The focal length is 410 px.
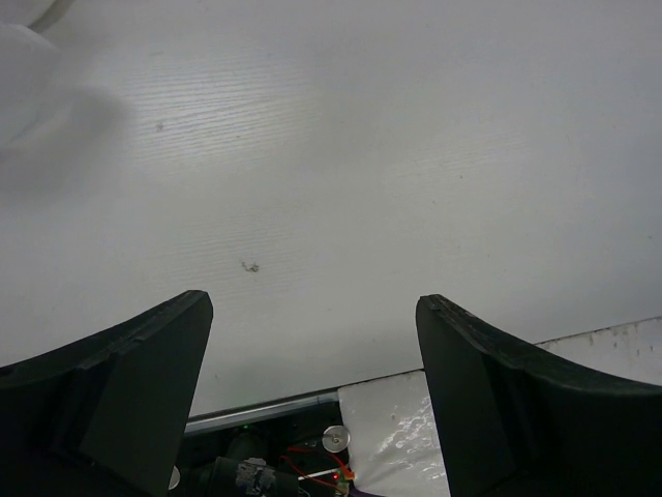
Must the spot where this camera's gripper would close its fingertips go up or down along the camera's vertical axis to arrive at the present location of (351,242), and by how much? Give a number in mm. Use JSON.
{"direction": "up", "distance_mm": 29}

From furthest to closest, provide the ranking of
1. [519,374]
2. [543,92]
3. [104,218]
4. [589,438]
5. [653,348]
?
[653,348], [543,92], [104,218], [519,374], [589,438]

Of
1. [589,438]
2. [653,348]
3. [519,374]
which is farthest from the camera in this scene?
[653,348]

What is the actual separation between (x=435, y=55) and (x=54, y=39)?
0.36 metres

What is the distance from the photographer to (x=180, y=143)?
0.39 metres

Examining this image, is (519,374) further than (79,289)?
No

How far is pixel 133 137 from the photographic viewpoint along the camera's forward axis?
383 mm

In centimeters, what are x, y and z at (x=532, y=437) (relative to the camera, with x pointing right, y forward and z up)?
(3.5, 6.8, -3.1)

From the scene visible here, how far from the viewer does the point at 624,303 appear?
1.480ft

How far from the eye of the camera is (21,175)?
0.38m

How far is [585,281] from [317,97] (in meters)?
0.35

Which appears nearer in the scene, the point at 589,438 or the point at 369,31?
the point at 589,438

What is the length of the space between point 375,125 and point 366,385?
26.9cm

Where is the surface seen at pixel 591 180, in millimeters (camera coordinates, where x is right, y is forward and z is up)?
(288, 436, 81)

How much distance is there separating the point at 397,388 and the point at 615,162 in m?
0.34

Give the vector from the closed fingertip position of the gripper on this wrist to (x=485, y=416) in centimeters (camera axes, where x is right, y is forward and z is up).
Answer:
(4.0, -6.2, -1.8)

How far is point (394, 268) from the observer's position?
42.0 cm

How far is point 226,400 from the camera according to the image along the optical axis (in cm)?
41.2

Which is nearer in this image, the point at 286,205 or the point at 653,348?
the point at 286,205

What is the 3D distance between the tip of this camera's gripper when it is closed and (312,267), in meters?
0.26

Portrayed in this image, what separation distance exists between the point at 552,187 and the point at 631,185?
9.4 cm

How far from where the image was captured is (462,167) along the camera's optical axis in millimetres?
420

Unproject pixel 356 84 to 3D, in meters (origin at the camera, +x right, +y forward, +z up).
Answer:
(0.029, 0.402, 0.170)

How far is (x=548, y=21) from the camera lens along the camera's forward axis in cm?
41.8

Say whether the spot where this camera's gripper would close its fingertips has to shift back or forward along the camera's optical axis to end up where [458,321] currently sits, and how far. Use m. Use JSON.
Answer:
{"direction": "back", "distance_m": 0.039}

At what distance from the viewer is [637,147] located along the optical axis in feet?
1.44
